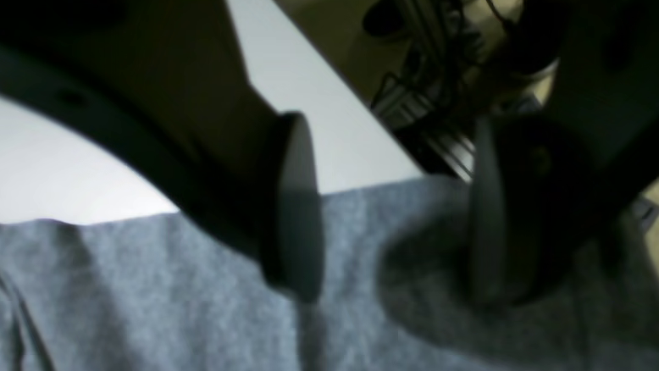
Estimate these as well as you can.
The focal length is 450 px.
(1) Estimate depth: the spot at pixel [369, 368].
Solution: 4.7 inches
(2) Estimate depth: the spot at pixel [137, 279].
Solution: 6.5 inches
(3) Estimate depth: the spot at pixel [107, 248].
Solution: 7.0 inches
